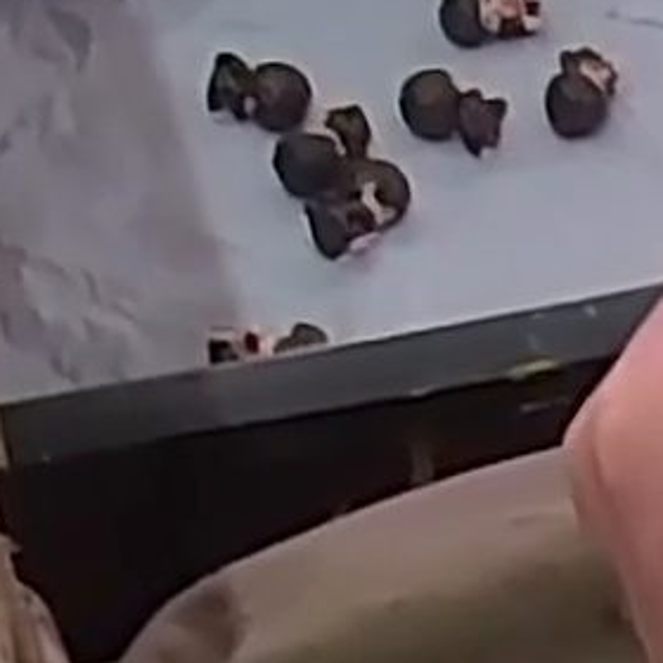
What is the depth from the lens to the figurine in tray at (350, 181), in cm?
65.4
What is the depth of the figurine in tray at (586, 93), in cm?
70.2
